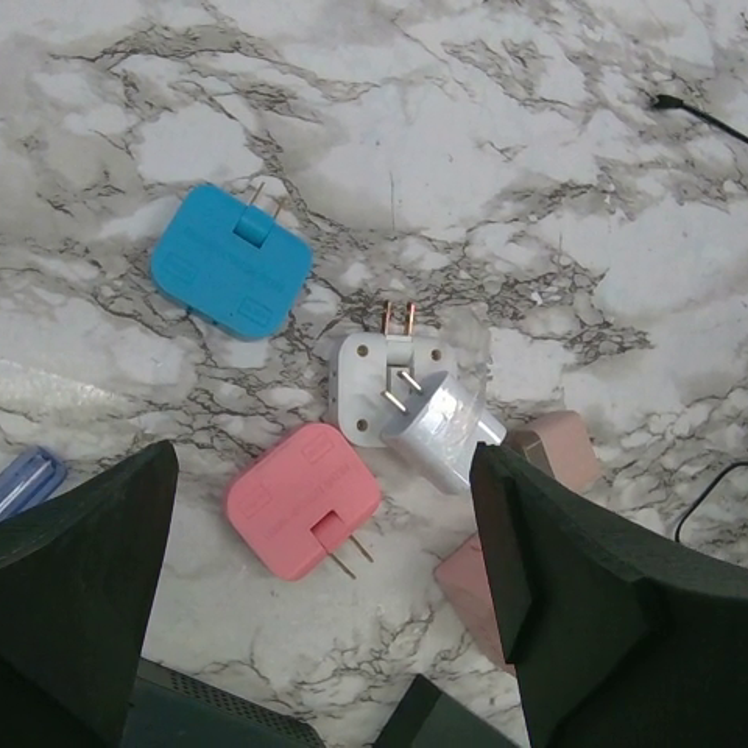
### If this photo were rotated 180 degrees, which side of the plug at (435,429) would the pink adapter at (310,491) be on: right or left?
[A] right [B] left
[A]

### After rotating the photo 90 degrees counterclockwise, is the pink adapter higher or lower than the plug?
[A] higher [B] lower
[B]

